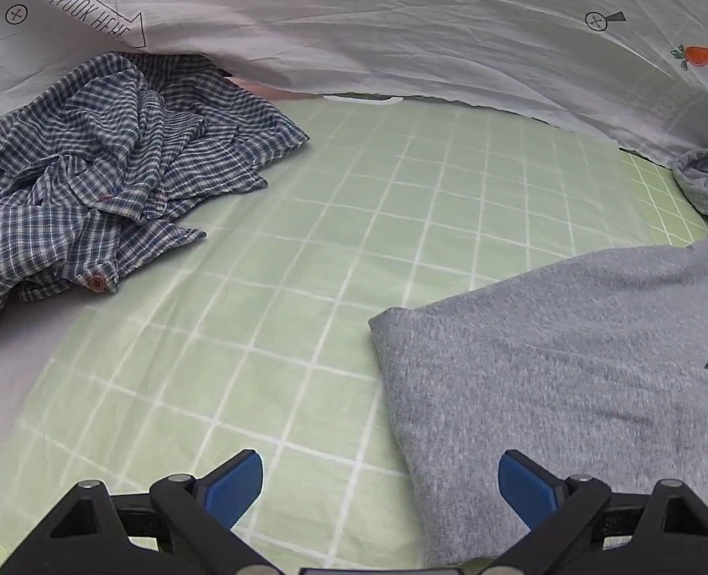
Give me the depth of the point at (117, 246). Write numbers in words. Two hundred sixty-seven millimetres.
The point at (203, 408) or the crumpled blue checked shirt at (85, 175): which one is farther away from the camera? The crumpled blue checked shirt at (85, 175).
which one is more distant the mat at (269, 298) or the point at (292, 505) The mat at (269, 298).
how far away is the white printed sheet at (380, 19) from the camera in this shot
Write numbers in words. Four hundred forty millimetres.
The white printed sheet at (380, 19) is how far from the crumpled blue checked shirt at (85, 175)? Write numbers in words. Three hundred seventy-four millimetres.
